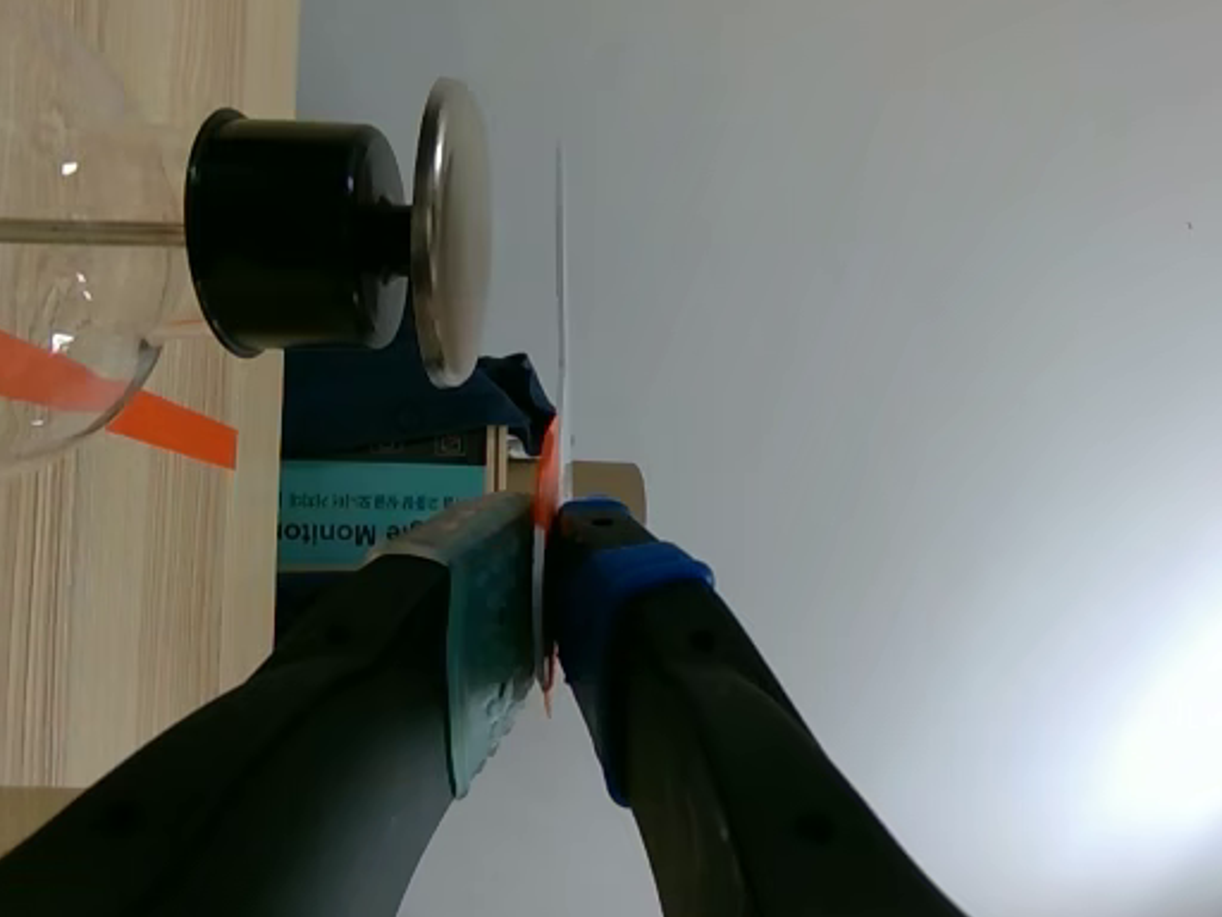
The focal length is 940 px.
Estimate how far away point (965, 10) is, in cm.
85.6
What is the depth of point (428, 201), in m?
0.131
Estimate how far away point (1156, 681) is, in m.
1.385
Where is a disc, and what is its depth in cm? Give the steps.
Location: (449, 230)
Edges: (452, 79), (452, 385)
Apparent span = 385 - 79 = 306 px
Physical span: about 4.7 cm
Depth = focal length * physical span / apparent span = 940 * 4.7 / 306 = 14.4 cm
